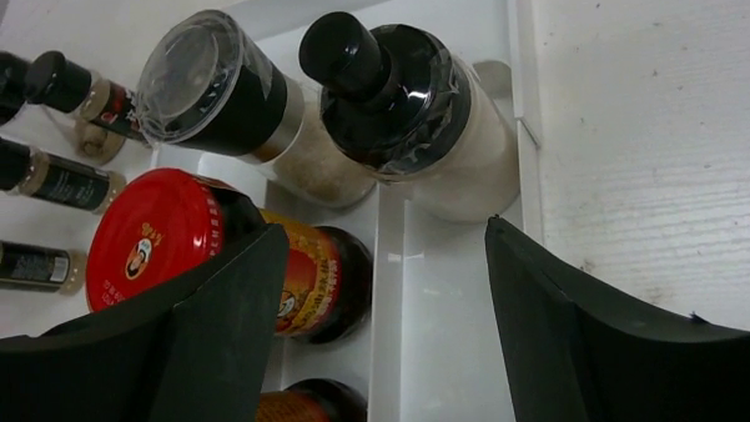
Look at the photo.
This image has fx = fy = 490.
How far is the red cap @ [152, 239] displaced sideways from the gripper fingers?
3.4 in left.
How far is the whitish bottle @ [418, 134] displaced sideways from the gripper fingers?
0.5 in right.
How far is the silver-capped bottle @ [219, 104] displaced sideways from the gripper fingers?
2.7 in left.
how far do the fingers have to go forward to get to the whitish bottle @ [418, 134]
Approx. 1.6 in.
